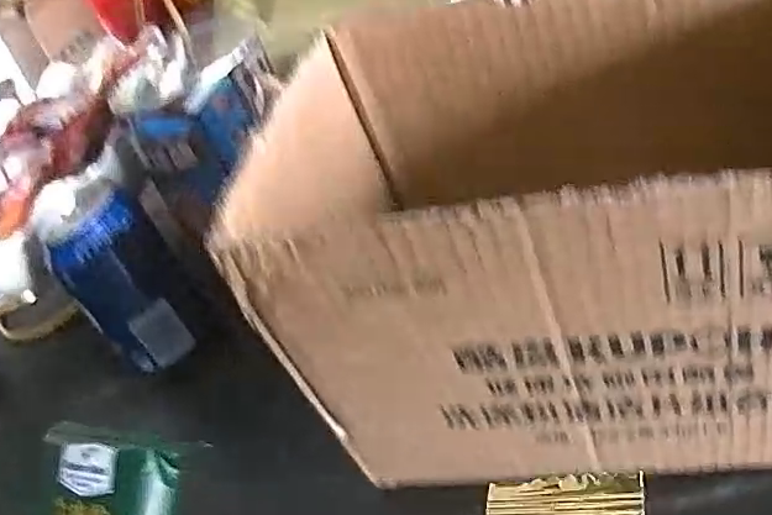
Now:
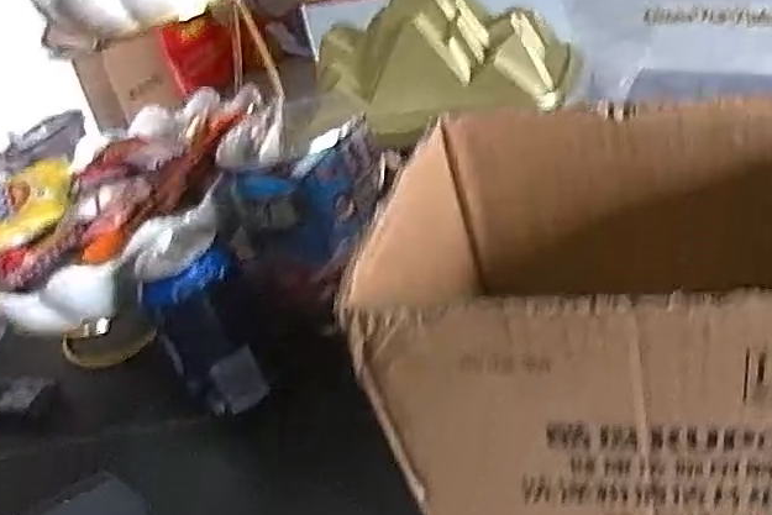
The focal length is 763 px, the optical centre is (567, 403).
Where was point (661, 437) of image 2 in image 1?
[581, 349]
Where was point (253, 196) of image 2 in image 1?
[152, 141]
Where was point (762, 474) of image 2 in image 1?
[702, 379]
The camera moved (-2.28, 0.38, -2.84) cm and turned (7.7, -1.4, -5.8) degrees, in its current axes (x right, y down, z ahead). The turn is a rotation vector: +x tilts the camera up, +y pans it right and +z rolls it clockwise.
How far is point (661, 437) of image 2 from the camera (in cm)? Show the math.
Match in image 1: (581, 349)
Lens distortion: small
Without the rotation = (581, 349) rotated by (-7.7, 1.4, 5.8) degrees = (600, 454)
Parallax in x = 600 − 661 = -61 px
Pixels from centre = 600 − 567 = 33 px
Depth = (focal length × move right − pixels from centre × move ahead) ÷ parallax = (763 × (-2.28) − 33 × (-2.84)) ÷ (-61) = (-1739.64 − (-93.72)) ÷ (-61) = -1645.92 ÷ (-61) = 27.0 cm
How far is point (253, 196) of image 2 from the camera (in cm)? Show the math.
Match in image 1: (152, 141)
Lens distortion: too large to triangulate
Depth ≈ 40.0 cm
